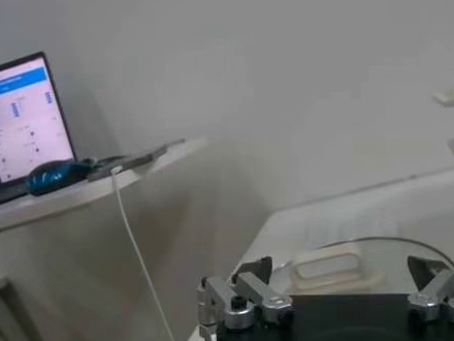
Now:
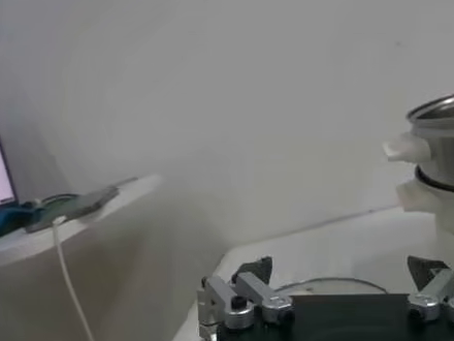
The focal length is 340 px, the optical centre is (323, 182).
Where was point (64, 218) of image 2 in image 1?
[120, 168]
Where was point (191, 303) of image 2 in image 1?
[235, 264]
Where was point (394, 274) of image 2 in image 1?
[442, 234]
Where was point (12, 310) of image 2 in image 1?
[79, 264]
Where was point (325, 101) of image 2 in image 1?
[370, 61]
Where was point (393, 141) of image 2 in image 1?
[447, 89]
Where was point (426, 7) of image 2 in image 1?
out of view
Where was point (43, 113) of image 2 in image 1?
[99, 79]
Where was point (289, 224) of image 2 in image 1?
[331, 189]
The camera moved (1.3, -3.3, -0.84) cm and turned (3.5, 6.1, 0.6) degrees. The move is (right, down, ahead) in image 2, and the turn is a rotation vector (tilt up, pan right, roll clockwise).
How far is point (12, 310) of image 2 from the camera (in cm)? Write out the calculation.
In image 1: (79, 264)
Lens distortion: small
Corrected for the turn = (79, 264) rotated by (-3.5, -6.1, -0.6) degrees = (15, 298)
Parallax in y = 298 - 310 = -12 px
Pixels from centre = 298 - 182 = 116 px
Depth = (focal length × move down - pixels from centre × move ahead) / parallax = (340 × (-3.3) - 116 × (-0.84)) / (-12) = (-1122 - (-97.44)) / (-12) = -1024.56 / (-12) = 85.4 cm
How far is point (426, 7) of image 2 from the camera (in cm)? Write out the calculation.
In image 1: out of view, so can't triangulate
Depth by eye ≈ 63.6 cm
